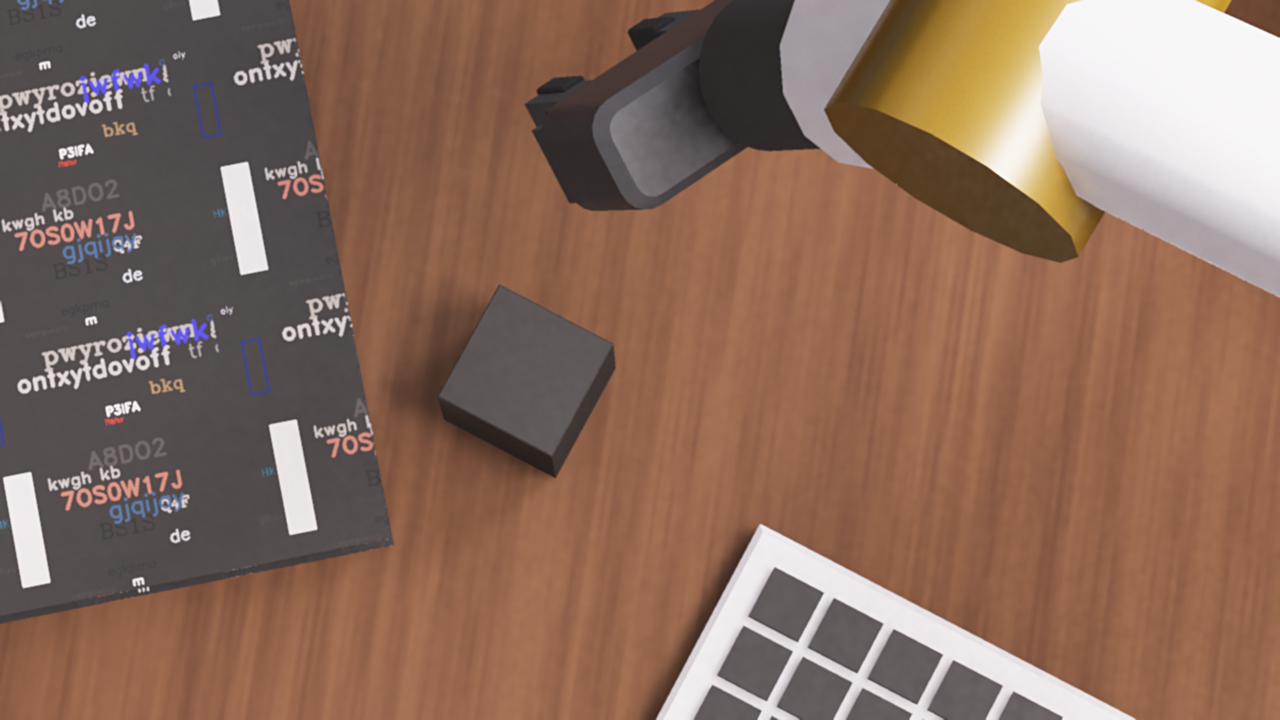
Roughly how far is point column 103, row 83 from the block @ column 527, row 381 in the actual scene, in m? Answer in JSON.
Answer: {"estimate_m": 0.16}
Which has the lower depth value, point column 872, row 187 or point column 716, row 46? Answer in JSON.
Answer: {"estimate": "point column 716, row 46"}
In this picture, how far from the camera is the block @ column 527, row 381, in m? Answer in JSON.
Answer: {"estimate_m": 1.37}
